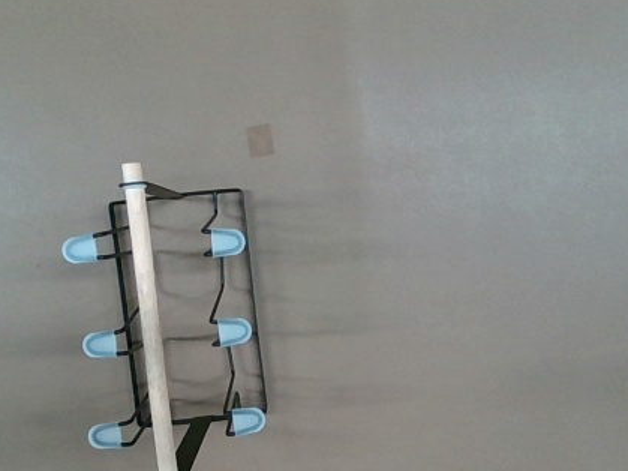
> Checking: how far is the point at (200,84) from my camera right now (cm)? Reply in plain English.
The point at (200,84) sits 57.1 cm from the camera.
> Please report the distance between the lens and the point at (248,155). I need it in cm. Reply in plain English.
The point at (248,155) sits 57.5 cm from the camera.
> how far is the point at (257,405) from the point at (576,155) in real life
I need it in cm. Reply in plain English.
As the crow flies, the point at (576,155) to the point at (257,405) is 40.4 cm.
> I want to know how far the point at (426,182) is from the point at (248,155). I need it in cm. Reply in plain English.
distance from the point at (426,182) to the point at (248,155) is roughly 17.7 cm
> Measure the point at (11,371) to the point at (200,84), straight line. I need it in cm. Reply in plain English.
The distance of the point at (11,371) from the point at (200,84) is about 34.5 cm.
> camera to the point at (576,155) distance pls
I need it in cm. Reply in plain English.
The point at (576,155) is at a depth of 59.0 cm.
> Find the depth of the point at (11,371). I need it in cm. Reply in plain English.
The image puts the point at (11,371) at a depth of 56.6 cm.
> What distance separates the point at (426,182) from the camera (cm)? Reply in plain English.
The image puts the point at (426,182) at a depth of 58.3 cm.
